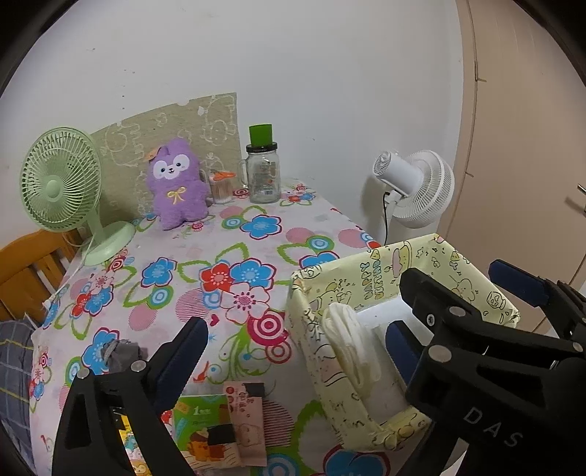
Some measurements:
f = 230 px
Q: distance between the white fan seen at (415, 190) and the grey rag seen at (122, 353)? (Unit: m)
~0.816 m

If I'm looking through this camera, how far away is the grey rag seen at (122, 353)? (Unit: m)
~0.188 m

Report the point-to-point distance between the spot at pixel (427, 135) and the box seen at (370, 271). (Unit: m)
~0.919 m

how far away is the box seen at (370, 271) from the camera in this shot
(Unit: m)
~0.221 m

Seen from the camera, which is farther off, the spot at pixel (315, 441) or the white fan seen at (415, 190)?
The white fan seen at (415, 190)

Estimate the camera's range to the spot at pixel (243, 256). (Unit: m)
~0.374 m

